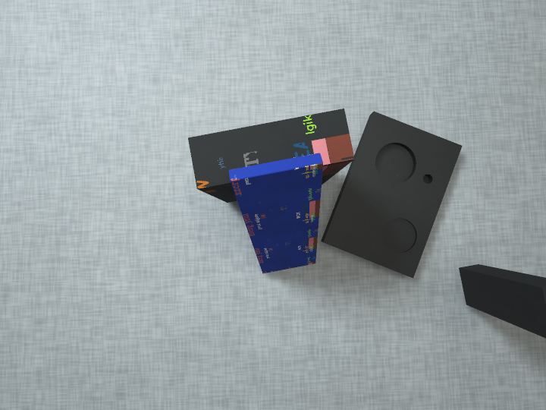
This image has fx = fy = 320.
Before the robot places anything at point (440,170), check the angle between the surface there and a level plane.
0 deg.
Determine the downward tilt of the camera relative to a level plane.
87 deg.
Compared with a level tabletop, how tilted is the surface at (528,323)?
90 deg.
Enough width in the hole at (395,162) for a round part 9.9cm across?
No.
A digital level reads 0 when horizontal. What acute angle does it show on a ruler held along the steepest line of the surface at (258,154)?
0 deg.
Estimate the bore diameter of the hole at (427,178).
1.2cm.
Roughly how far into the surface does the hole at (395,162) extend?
0.9cm.
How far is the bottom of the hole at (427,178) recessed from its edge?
1.0cm.
